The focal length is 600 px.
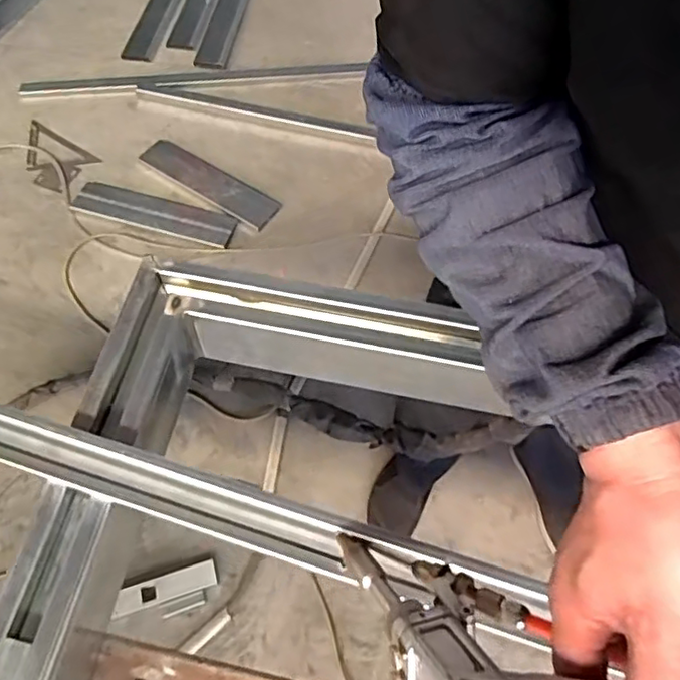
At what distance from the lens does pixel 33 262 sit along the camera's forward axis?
1460mm

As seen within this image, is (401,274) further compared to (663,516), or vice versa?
(401,274)

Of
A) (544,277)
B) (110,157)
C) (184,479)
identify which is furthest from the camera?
(110,157)

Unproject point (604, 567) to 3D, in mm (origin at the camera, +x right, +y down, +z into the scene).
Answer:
(120, 99, 304)

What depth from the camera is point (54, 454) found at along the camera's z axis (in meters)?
0.490

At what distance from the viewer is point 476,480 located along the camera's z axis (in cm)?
128.6

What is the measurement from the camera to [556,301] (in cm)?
31.8

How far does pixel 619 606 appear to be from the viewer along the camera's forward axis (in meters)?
0.300

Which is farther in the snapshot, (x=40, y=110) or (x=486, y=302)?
(x=40, y=110)

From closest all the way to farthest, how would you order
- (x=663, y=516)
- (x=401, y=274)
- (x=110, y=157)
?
(x=663, y=516), (x=401, y=274), (x=110, y=157)

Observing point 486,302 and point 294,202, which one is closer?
point 486,302

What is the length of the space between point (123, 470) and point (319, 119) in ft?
4.818

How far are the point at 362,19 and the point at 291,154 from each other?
1.988ft

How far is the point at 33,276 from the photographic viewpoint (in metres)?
1.449

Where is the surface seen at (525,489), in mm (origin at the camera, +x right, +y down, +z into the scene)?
(367, 281, 1286)

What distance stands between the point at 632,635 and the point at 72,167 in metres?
1.693

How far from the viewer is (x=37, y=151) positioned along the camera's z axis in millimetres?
1624

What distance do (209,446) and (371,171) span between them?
2.759ft

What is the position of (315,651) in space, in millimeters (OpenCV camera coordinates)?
(-46, 526, 1164)

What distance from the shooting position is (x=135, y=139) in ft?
5.405

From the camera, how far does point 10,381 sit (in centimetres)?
131.9

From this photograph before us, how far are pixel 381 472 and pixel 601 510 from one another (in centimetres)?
95.4

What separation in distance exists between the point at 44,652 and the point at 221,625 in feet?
2.457
